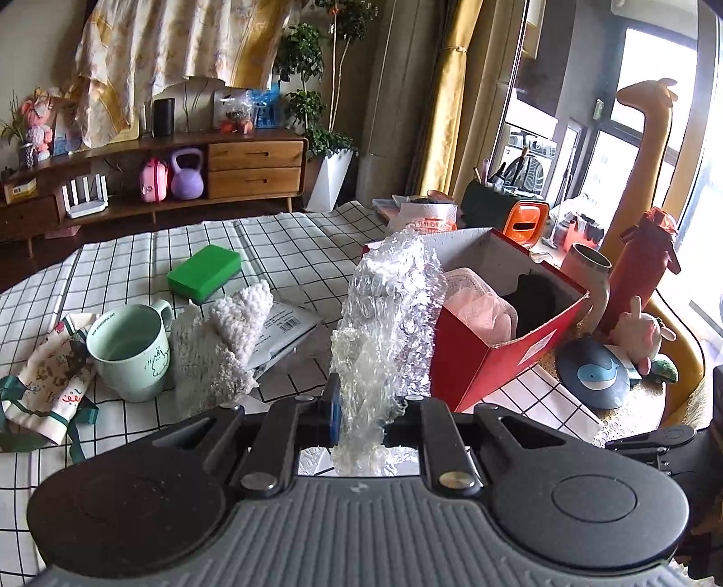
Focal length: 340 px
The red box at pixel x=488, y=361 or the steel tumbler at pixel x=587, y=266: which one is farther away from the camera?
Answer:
The steel tumbler is further away.
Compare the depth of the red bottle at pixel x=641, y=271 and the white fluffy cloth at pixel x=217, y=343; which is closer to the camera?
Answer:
That's the white fluffy cloth.
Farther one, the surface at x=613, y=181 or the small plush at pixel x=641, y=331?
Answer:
The surface at x=613, y=181 is the farther one.
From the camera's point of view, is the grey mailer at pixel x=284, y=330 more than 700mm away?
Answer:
nope
